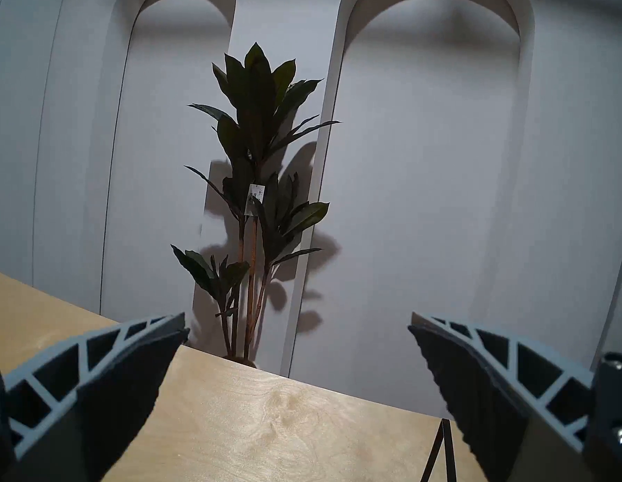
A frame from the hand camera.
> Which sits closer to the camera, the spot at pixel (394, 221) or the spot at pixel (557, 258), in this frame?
The spot at pixel (557, 258), I think.
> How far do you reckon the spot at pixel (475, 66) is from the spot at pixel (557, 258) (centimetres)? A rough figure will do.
approx 88cm
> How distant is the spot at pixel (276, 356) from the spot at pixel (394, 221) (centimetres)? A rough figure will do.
Approximately 84cm.
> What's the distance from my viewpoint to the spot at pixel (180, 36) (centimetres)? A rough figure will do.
Its depth is about 169cm.
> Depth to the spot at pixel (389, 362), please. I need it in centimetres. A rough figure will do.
Estimated at 163cm.
